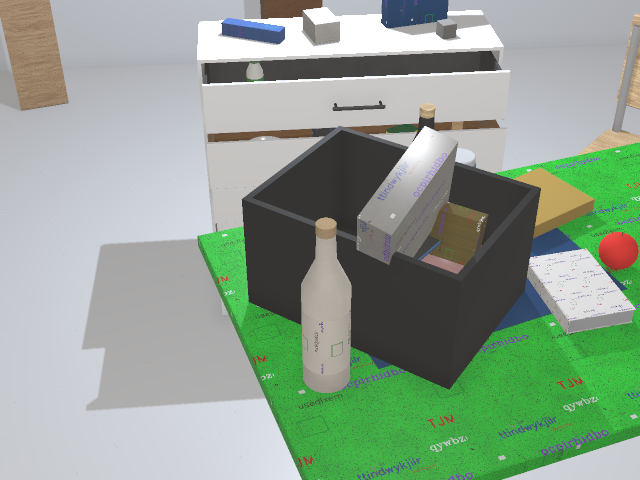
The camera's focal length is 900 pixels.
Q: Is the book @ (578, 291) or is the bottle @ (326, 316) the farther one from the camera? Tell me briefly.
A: It would be the book.
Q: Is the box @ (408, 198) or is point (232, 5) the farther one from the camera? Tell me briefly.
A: It would be point (232, 5).
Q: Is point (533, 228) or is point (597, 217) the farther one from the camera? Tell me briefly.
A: It would be point (597, 217).
